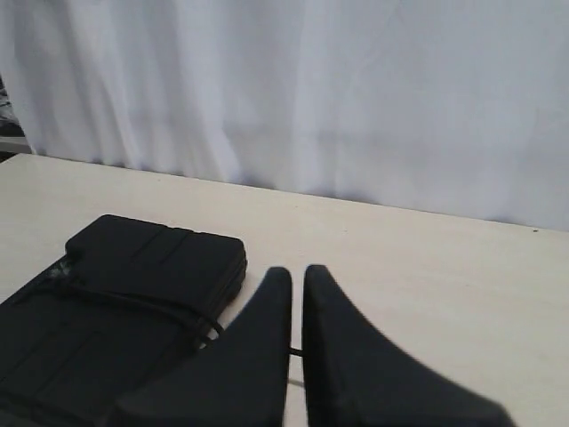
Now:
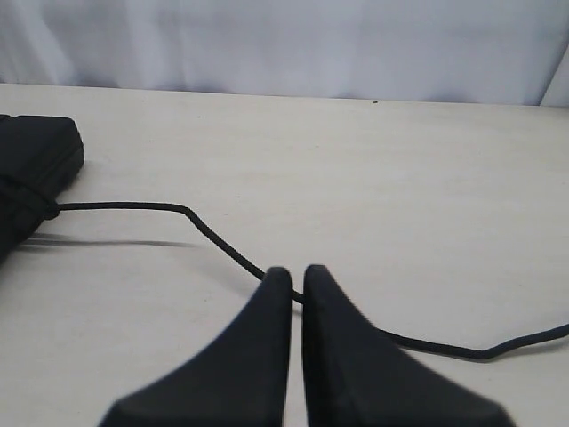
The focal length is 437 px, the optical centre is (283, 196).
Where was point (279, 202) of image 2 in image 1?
[424, 352]
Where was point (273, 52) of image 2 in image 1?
[425, 171]
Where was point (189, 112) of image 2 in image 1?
[337, 223]
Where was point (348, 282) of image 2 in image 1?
out of view
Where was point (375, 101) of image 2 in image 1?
[535, 230]
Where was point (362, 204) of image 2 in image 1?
[516, 371]
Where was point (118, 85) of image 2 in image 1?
[276, 187]
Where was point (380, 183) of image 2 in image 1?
[538, 345]
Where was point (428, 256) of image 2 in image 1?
out of view
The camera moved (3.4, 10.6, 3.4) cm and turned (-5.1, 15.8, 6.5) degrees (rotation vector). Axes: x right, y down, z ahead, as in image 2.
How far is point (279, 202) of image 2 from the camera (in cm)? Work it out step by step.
Match in image 1: (424, 352)
Lens distortion: small
Corrected for the turn = (424, 352) rotated by (5.1, -15.8, -6.5) degrees = (310, 294)
Disparity in y = 294 - 202 = 92 px
Pixels from centre = 294 - 196 = 98 px
Depth = (focal length × move down - pixels from centre × move ahead) / disparity = (437 × 10.6 - 98 × 3.4) / 92 = (4632.2 - 333.2) / 92 = 4299 / 92 = 46.7 cm
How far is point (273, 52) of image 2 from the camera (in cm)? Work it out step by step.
Match in image 1: (425, 171)
Lens distortion: small
Corrected for the turn = (425, 171) rotated by (5.1, -15.8, -6.5) degrees = (295, 125)
Disparity in y = 125 - 52 = 73 px
Pixels from centre = 125 - 196 = -71 px
Depth = (focal length × move down - pixels from centre × move ahead) / disparity = (437 × 10.6 - (-71) × 3.4) / 73 = (4632.2 - (-241.4)) / 73 = 4873.6 / 73 = 66.8 cm
